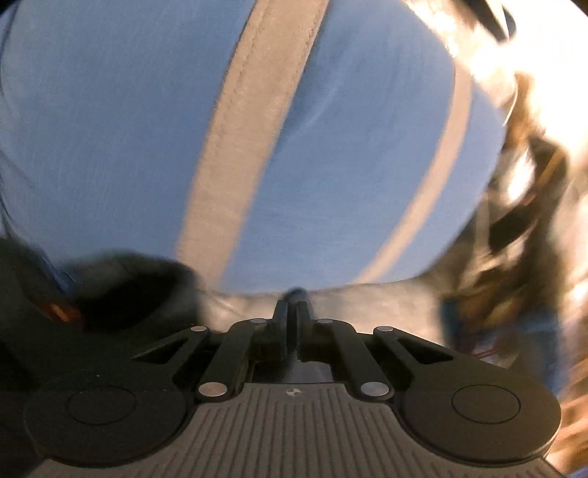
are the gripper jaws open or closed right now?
closed or nearly closed

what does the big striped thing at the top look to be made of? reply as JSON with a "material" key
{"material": "fabric"}

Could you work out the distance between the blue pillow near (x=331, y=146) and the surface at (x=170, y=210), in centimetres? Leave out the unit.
12.5

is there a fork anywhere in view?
no, no fork in view

